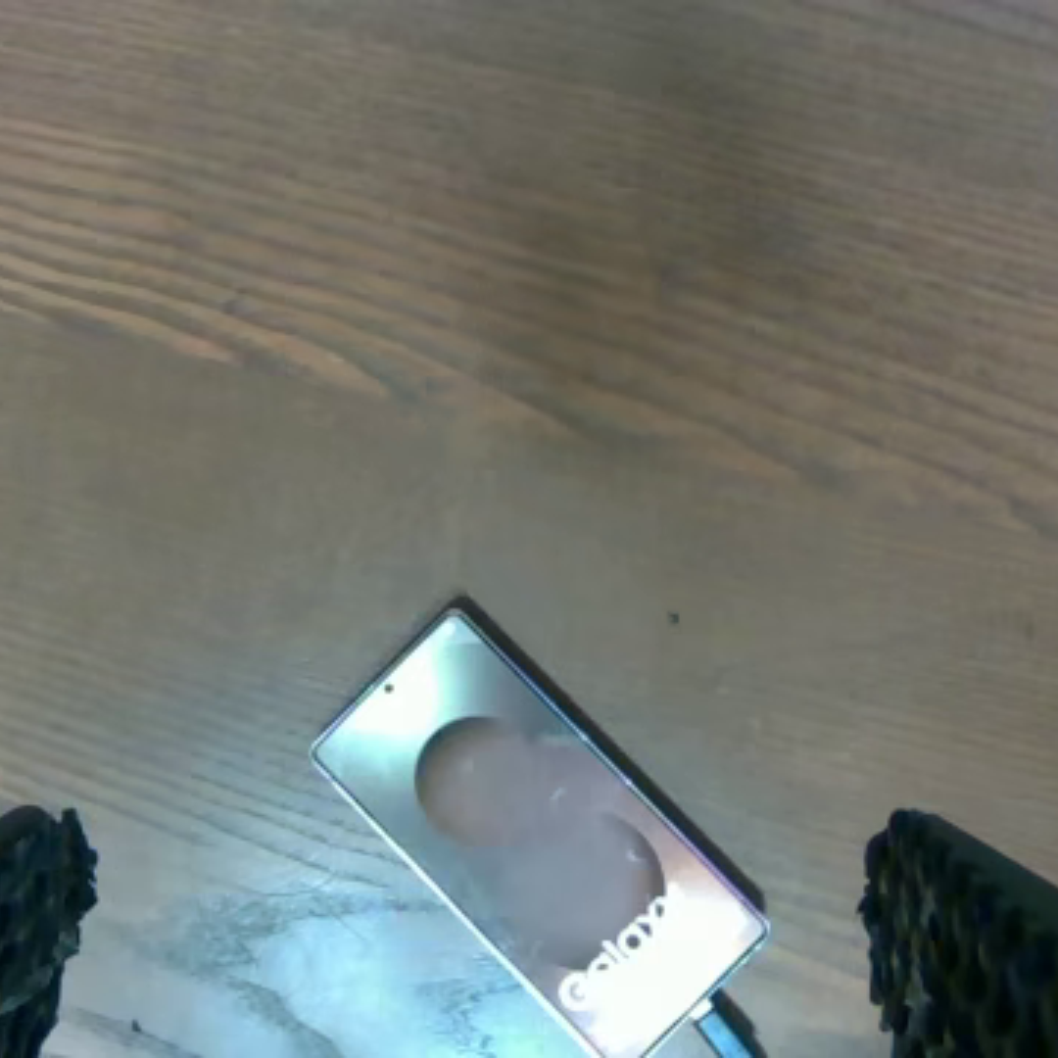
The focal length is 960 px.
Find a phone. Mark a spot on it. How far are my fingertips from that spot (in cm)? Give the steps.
Where the fingertips would meet: pixel (471, 868), depth ≈ 9.5 cm
Phone: pixel (468, 765), depth ≈ 35.0 cm
Ahead = object depth - fingertip depth = 35.0 - 9.5 = 25.5 cm
Right of the fingertips ≈ -0.4 cm
Down from the fingertips ≈ 5.2 cm
Distance = √(ahead² + right² + down²) = √(25.5² + (-0.4)² + 5.2²) = 26.0 cm
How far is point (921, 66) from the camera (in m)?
0.377
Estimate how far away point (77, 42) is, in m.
0.387
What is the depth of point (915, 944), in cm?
9.1
